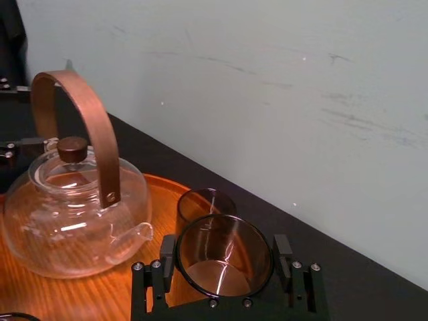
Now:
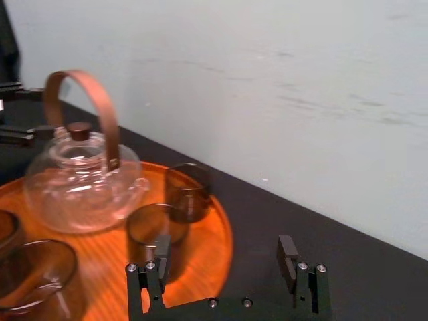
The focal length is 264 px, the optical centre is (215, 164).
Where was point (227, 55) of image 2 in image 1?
[260, 53]
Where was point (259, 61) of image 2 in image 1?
[301, 64]
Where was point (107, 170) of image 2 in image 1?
[103, 206]
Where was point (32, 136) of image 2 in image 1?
[13, 153]
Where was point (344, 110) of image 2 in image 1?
[411, 134]
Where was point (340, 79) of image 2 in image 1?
[412, 95]
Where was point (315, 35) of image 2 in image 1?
[384, 34]
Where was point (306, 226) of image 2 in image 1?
[347, 272]
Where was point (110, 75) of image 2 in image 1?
[119, 68]
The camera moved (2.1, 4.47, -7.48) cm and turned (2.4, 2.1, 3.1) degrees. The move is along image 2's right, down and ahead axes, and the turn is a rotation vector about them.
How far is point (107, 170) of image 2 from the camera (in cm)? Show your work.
Match in image 1: (103, 206)
Lens distortion: small
Without the rotation = (103, 206) rotated by (-2.4, -2.1, -3.1) degrees = (93, 225)
Disparity in y = 225 - 170 = 55 px
Pixels from centre = 225 - 164 = 61 px
Depth = (focal length × move down - pixels from centre × move ahead) / disparity = (264 × 4.47 - 61 × (-7.48)) / 55 = (1180.08 - (-456.28)) / 55 = 1636.36 / 55 = 29.8 cm
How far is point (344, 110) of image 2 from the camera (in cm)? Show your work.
Match in image 1: (411, 134)
Lens distortion: small
Without the rotation = (411, 134) rotated by (-2.4, -2.1, -3.1) degrees = (394, 136)
Disparity in x = 394 - 344 = 50 px
Pixels from centre = 394 - 215 = 179 px
Depth = (focal length × move right - pixels from centre × move ahead) / disparity = (264 × 2.1 - 179 × (-7.48)) / 50 = (554.4 - (-1338.92)) / 50 = 1893.32 / 50 = 37.9 cm
